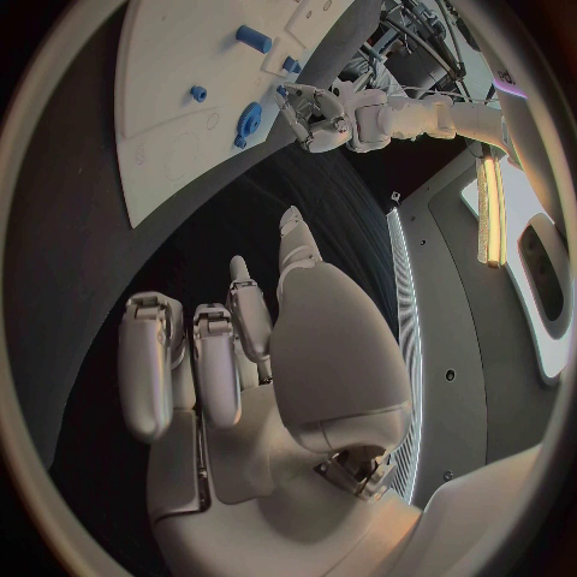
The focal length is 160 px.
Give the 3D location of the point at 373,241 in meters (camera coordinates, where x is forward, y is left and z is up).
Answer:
(1.698, -1.044, 0.447)

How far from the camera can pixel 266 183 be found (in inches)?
34.12

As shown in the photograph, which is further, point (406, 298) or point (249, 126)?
point (406, 298)

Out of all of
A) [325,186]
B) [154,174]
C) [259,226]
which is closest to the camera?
[154,174]

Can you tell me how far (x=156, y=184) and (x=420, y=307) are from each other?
2164 mm

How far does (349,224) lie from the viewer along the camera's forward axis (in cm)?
140.3

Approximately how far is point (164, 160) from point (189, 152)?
0.047 m

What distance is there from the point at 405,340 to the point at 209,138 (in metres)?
1.849

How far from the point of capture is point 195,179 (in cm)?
24.7

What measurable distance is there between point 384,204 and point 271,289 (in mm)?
2897

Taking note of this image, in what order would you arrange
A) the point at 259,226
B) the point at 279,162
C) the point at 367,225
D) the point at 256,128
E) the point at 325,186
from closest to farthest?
the point at 256,128 → the point at 259,226 → the point at 279,162 → the point at 325,186 → the point at 367,225

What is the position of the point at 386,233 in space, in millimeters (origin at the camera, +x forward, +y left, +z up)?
(2213, -1625, 697)

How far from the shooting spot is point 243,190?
0.734 m

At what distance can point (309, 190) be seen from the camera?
1138 millimetres

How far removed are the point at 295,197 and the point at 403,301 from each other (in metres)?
1.592

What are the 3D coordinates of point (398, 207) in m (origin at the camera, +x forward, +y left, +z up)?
(2.412, -2.117, 1.205)

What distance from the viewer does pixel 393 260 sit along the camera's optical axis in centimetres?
206.0

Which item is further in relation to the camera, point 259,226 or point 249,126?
point 259,226

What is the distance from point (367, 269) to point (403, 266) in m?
1.030

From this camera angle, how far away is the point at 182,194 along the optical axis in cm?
23.9

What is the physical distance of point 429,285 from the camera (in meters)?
1.417

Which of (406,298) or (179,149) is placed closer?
(179,149)

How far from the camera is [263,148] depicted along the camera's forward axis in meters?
0.427
